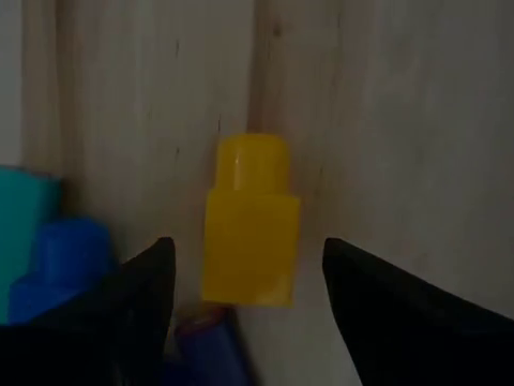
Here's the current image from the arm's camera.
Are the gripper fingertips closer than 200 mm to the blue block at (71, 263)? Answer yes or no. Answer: Yes
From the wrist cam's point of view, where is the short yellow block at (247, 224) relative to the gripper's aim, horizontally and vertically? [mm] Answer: Left: 2 mm / up: 6 mm
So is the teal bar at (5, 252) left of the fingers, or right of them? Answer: Left
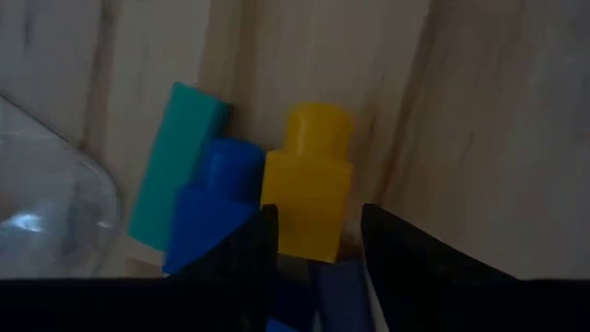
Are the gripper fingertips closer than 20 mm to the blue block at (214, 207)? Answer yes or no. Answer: No
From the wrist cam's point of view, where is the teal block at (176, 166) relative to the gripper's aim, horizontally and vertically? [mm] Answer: Left: 64 mm / up: 11 mm
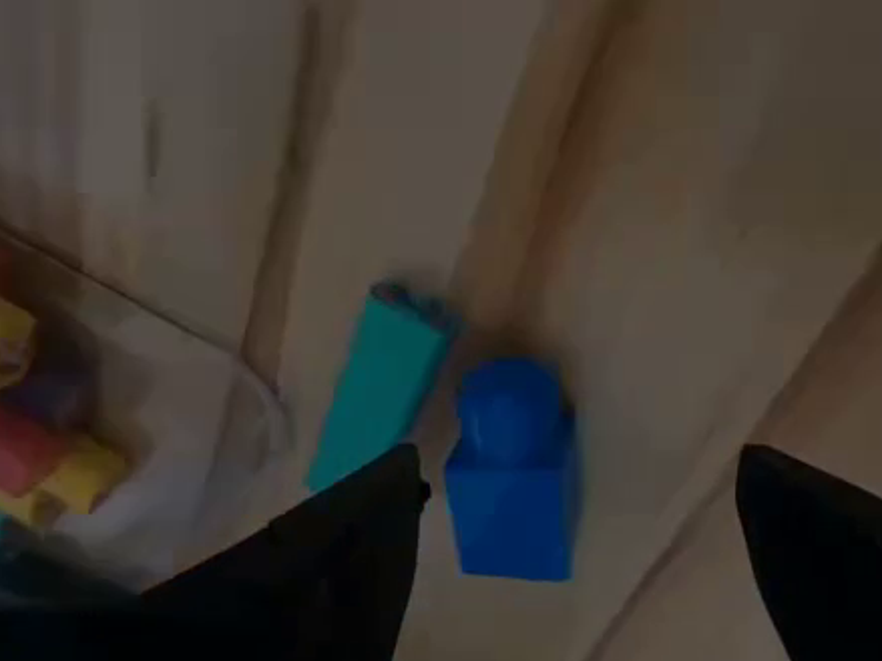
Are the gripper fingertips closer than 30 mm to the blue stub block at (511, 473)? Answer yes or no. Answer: No
